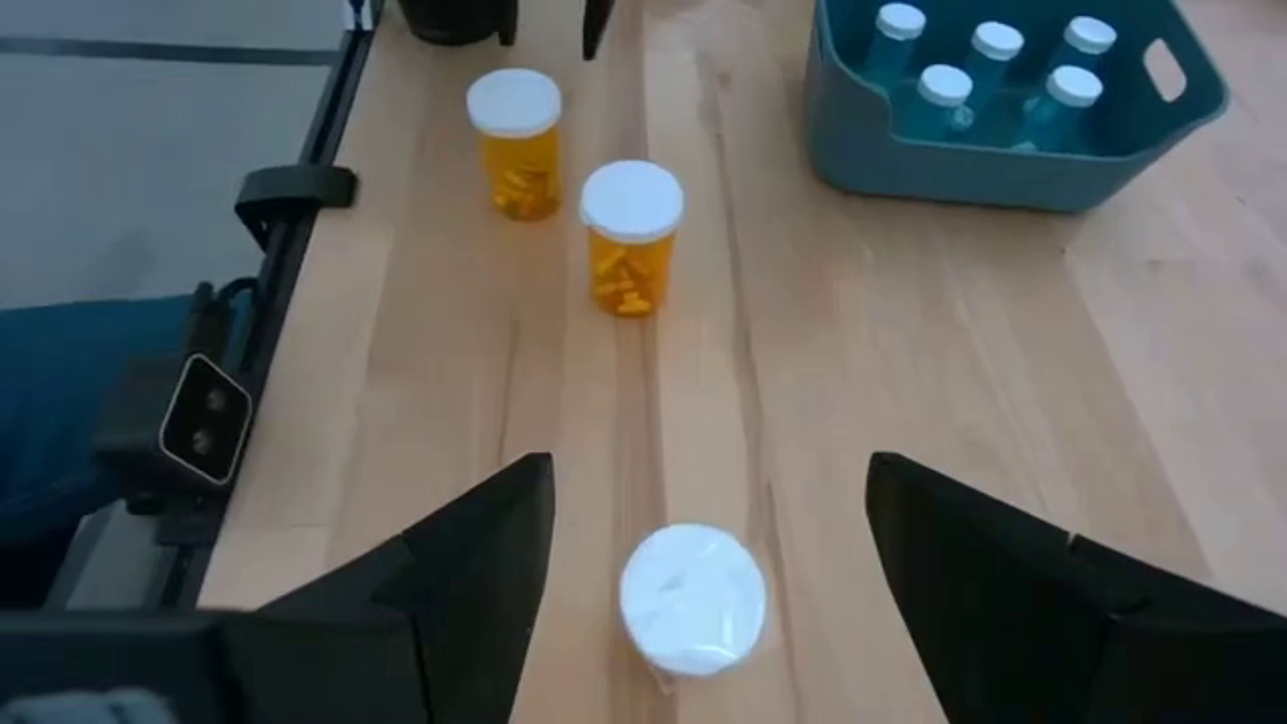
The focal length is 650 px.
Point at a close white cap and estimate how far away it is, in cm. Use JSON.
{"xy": [694, 596], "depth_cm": 19.8}
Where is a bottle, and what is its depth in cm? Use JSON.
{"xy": [1074, 89], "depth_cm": 34.4}
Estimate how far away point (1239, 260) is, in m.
0.372
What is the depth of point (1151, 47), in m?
0.405
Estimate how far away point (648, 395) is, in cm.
30.8
